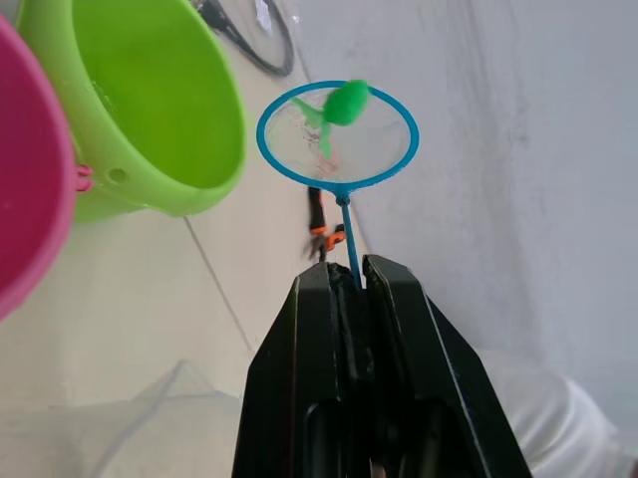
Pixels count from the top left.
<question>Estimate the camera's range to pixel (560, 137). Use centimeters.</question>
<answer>Looks like 52.3cm.</answer>
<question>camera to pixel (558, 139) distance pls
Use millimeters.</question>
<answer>Pixel (558, 139) sits about 526mm away.</answer>
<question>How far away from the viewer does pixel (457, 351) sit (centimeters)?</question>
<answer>Pixel (457, 351) sits about 6.4cm away.</answer>
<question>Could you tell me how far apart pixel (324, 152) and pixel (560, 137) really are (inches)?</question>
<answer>It comes to 19.2in.</answer>
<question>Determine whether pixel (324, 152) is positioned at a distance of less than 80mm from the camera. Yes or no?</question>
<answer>no</answer>
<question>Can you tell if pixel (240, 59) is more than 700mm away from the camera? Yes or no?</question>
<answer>no</answer>
